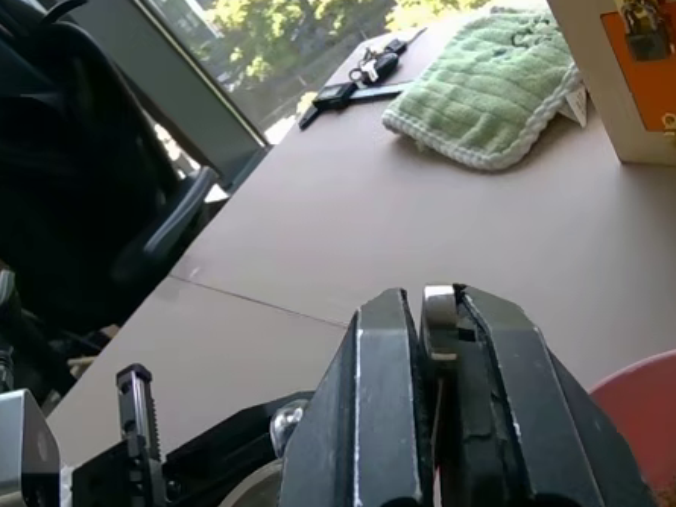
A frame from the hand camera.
In this image, the depth of the spot at <432, 319> is roughly 80 millimeters.
The spot at <395, 334> has a depth from the camera of 76 millimeters.
Measured from the camera, the spot at <514, 340> is 74 millimeters away.
The spot at <568, 254> lies at roughly 314 millimeters from the camera.
Along the camera's viewing axis, the spot at <61, 163> is 894 millimeters out.
In camera coordinates, the spot at <438, 380> has a depth of 73 millimeters.
distance from the spot at <61, 163> to the spot at <395, 334> is roughly 925 millimeters
